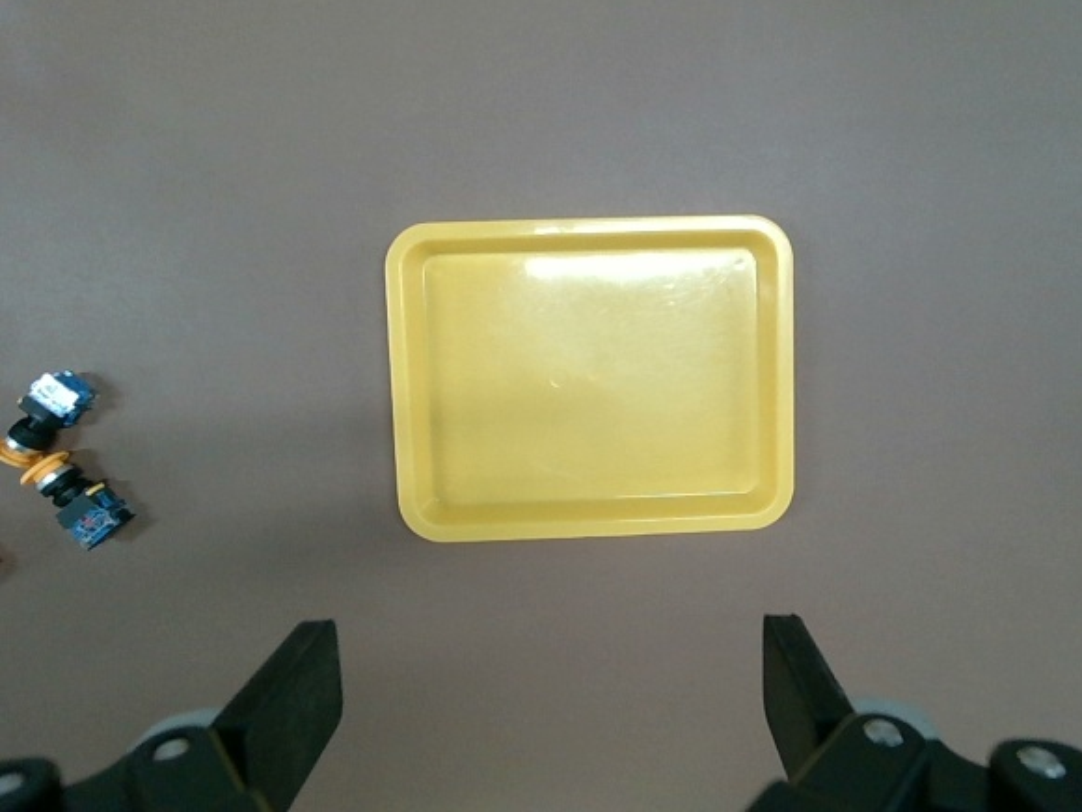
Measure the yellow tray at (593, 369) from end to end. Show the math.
Physical size ≈ 32.9 cm
Edge pixels: (393, 383), (792, 370)
Size in the image = √((792 - 393)² + (383 - 370)²) = 399 px
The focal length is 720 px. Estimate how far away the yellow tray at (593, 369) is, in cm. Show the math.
Depth = focal length × physical size / size in the image = 720 × 32.9 / 399 = 59.4 cm
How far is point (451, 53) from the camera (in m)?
0.592
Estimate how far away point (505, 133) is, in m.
0.599
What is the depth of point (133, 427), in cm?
61.1
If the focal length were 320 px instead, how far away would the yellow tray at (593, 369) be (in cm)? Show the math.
Depth = focal length × physical size / size in the image = 320 × 32.9 / 399 = 26.4 cm
